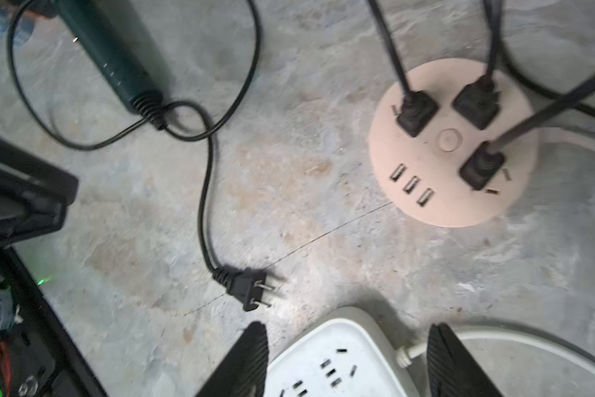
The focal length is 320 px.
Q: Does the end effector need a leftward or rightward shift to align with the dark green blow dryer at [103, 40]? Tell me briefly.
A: The dark green blow dryer at [103, 40]? left.
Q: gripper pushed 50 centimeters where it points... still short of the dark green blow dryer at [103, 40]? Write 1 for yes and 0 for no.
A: 0
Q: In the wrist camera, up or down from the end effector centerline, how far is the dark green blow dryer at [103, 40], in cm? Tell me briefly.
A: Target offset 5.1 centimeters up.
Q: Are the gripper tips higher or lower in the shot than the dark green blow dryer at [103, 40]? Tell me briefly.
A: In the shot, the gripper tips appear lower than the dark green blow dryer at [103, 40].
